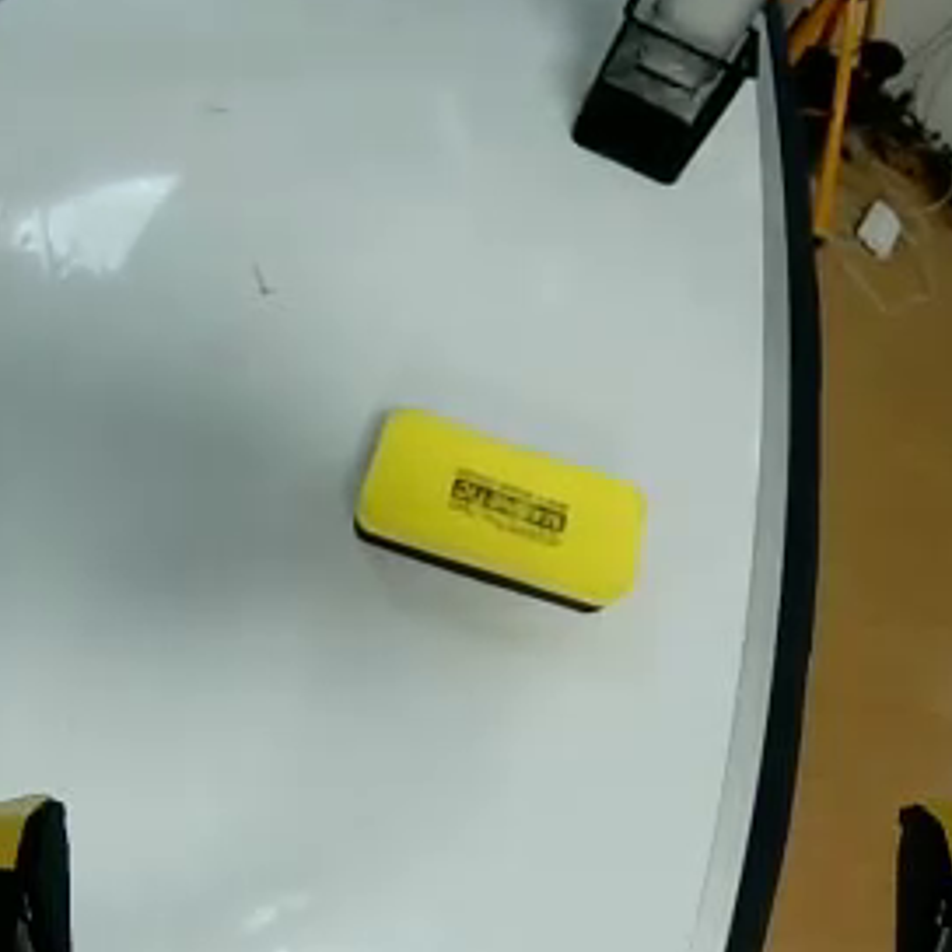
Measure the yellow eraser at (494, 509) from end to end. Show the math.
True size ≈ 10.8 cm
Endpoints: (369, 467), (634, 556)
Size in the image = sqrt((634 - 369)^2 + (556 - 467)^2) = 280 px
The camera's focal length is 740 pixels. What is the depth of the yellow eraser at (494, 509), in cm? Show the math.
Depth = focal length * true size / size in the image = 740 * 10.8 / 280 = 28.5 cm
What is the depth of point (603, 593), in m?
0.28
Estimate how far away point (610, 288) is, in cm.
36.8
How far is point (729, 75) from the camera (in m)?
0.34
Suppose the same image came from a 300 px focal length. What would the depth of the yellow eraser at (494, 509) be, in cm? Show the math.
Depth = focal length * true size / size in the image = 300 * 10.8 / 280 = 11.6 cm
